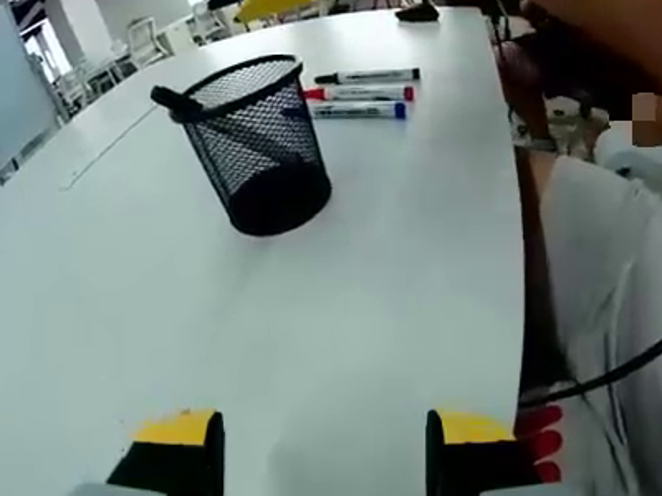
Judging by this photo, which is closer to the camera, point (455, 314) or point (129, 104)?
point (455, 314)

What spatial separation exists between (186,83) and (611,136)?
0.740 metres

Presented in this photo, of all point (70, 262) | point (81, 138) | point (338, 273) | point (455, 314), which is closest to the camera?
point (455, 314)

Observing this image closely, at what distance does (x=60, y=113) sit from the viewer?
0.971 meters

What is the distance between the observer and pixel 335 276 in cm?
20.2

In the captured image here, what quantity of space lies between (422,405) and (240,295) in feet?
0.407

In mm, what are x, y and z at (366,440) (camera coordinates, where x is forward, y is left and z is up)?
(136, -16, -84)

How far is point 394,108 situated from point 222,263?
0.207 m

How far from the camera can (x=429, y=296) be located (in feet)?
0.587

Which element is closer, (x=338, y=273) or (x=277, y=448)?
(x=277, y=448)

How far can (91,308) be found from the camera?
22.8 centimetres

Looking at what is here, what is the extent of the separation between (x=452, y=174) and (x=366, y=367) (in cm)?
15.5

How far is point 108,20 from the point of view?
413.2 centimetres

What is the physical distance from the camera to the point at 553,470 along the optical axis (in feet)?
0.555

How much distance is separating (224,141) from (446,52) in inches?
15.52

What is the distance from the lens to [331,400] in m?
0.153

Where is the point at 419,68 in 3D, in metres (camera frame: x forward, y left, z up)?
(0.390, -0.113, 0.226)

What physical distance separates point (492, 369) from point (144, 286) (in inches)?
9.10

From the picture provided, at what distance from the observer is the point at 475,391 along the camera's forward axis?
0.458ft

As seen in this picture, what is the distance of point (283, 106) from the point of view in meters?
0.183

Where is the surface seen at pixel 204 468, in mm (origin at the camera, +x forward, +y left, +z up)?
(74, 33, -58)

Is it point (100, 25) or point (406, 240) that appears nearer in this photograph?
point (406, 240)

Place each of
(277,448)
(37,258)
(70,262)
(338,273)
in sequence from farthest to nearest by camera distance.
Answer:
(37,258)
(70,262)
(338,273)
(277,448)
